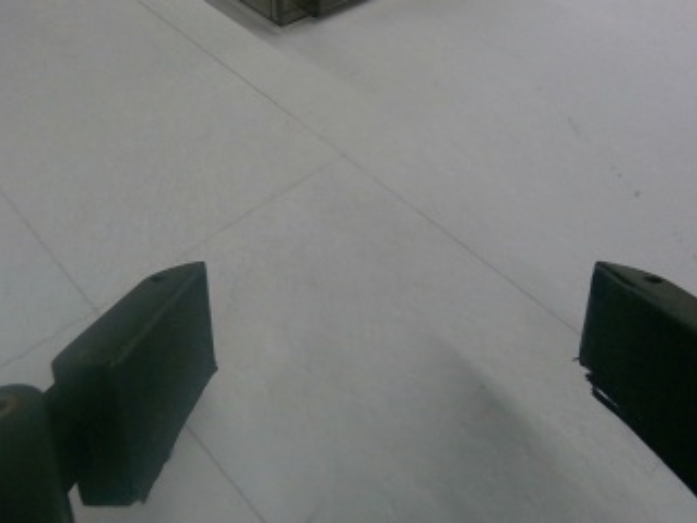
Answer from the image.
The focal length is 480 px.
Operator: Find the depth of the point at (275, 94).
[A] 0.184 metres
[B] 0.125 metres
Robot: [A] 0.184 metres
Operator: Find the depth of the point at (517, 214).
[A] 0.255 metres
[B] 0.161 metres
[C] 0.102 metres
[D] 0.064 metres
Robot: [B] 0.161 metres
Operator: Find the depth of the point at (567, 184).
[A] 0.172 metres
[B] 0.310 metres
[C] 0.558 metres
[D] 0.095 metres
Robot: [A] 0.172 metres
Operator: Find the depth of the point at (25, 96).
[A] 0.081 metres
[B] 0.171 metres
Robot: [B] 0.171 metres
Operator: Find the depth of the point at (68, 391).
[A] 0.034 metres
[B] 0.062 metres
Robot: [B] 0.062 metres
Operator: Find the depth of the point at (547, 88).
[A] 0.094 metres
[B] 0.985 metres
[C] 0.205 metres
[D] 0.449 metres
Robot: [C] 0.205 metres
